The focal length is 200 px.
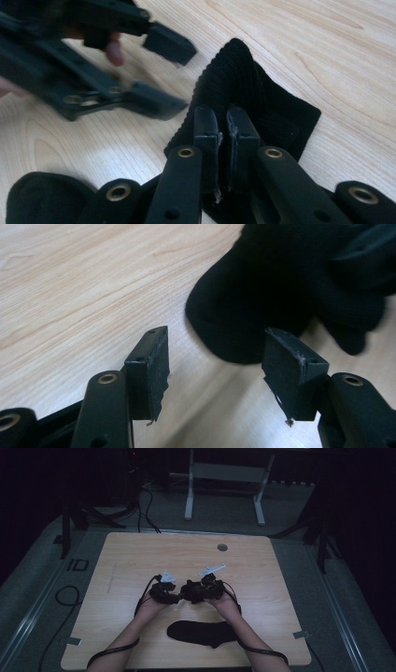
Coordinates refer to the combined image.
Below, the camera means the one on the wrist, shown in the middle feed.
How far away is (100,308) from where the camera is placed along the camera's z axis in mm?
133

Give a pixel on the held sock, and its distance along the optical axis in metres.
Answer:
[261,294], 0.136 metres

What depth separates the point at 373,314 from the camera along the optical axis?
94 mm

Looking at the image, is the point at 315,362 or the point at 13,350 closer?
the point at 315,362

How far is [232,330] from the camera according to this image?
0.12 metres

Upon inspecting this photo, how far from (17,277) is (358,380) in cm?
19.9

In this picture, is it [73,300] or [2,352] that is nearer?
[2,352]

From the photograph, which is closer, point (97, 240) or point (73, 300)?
point (73, 300)

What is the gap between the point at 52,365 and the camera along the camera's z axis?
113 mm

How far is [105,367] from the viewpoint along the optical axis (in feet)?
0.38

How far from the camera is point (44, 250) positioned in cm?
15.3

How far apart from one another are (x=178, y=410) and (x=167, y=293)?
0.08 meters

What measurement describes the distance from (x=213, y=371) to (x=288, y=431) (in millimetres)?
51

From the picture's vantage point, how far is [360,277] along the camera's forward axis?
0.08 metres

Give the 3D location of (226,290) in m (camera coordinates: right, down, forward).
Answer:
(0.019, -0.030, 0.133)

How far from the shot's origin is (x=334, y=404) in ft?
0.20

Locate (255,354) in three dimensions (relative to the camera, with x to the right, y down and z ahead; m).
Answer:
(0.032, 0.010, 0.112)

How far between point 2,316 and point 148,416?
0.398 feet
